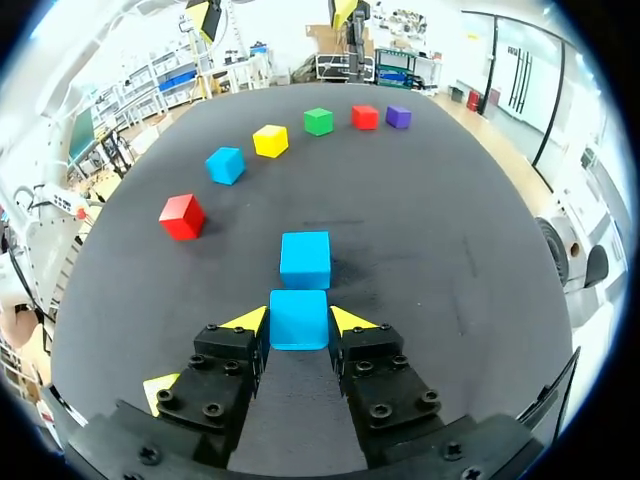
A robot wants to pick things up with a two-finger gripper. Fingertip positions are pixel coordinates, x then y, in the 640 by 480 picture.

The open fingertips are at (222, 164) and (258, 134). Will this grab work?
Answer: No

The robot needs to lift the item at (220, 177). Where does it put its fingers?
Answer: [[206, 189], [248, 154]]

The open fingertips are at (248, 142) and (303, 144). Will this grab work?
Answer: Yes

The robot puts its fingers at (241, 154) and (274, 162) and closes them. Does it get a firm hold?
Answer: No

